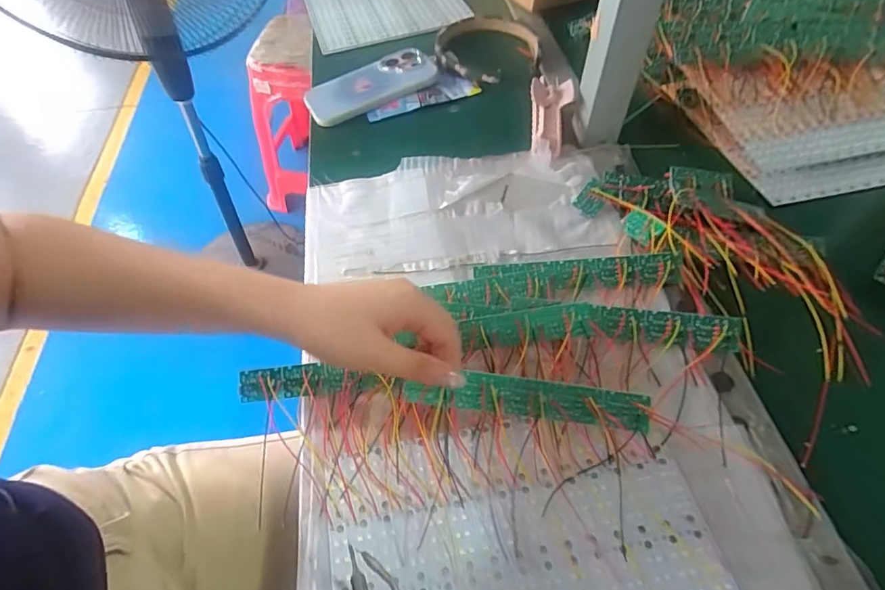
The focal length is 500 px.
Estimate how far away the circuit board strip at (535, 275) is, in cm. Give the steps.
Edges: (424, 290), (679, 272)
Real size ≈ 22.0 cm
Apparent size = sqrt((679 - 424)^2 + (290 - 272)^2) = 256 px
Distance = focal length * real size / apparent size = 500 * 22.0 / 256 = 43.0 cm
